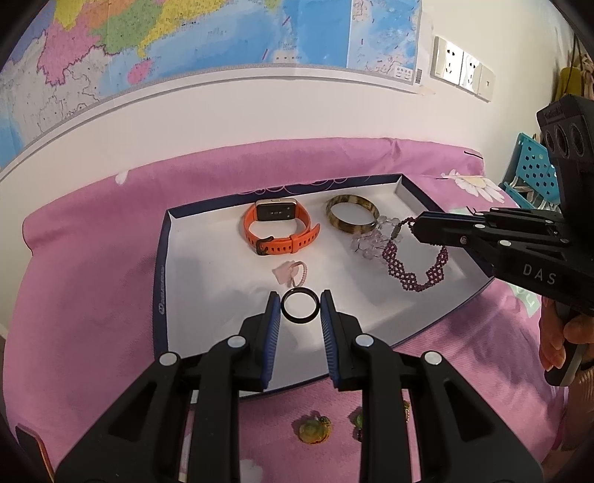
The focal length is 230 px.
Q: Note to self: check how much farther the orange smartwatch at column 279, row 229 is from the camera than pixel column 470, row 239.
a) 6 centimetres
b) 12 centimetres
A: b
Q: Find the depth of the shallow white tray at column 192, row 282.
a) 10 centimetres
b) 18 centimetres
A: b
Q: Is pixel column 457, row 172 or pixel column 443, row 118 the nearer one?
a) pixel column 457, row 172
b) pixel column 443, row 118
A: b
